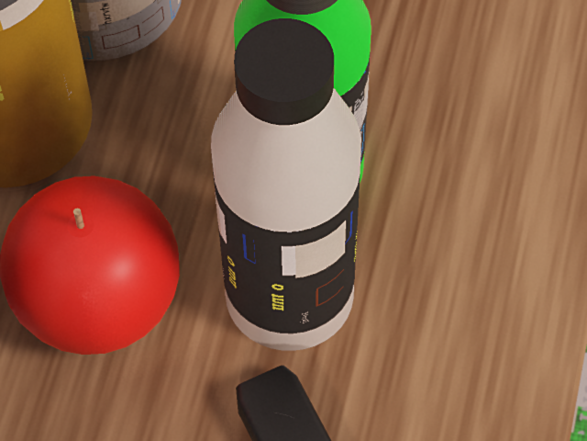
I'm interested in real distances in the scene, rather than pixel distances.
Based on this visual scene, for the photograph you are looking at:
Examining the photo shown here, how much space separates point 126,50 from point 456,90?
13.4 centimetres

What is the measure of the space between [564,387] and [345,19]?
16.2cm

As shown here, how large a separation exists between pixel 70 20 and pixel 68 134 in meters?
0.054

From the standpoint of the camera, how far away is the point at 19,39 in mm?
589

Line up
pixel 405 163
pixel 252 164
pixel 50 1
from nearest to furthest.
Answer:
1. pixel 252 164
2. pixel 50 1
3. pixel 405 163

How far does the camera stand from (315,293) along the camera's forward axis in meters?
0.601

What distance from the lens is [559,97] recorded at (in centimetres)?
69.1

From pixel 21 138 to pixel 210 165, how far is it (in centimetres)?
7.9

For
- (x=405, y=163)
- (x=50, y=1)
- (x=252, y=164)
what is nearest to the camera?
(x=252, y=164)

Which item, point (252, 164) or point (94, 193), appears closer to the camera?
point (252, 164)

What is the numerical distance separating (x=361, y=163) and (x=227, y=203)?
0.114 metres

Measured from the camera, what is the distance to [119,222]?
0.599 metres

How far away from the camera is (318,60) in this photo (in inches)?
20.20

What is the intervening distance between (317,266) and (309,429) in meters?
0.063

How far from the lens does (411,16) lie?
27.96 inches

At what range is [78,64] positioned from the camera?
64.3 centimetres

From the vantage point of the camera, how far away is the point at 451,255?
2.155 ft

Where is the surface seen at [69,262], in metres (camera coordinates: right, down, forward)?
(-0.077, 0.014, 0.592)

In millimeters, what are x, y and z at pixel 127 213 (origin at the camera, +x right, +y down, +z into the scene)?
(-58, -2, 603)

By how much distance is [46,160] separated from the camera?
658mm

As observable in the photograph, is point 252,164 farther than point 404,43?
No

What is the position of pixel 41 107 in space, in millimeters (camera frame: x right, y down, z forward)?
(-92, -41, 629)
